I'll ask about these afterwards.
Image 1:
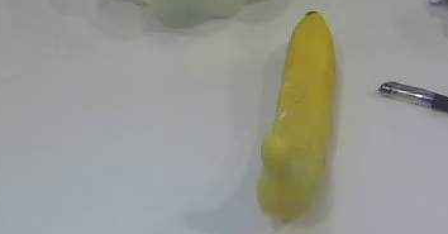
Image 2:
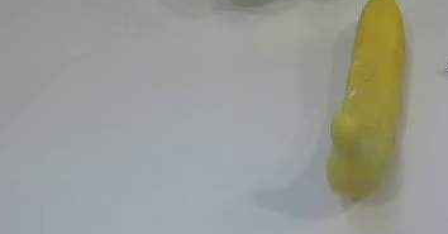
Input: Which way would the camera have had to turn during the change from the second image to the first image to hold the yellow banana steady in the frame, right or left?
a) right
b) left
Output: b)
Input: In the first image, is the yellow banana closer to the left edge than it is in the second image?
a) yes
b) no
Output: a)
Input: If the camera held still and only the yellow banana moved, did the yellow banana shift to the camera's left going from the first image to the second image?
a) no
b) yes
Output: a)
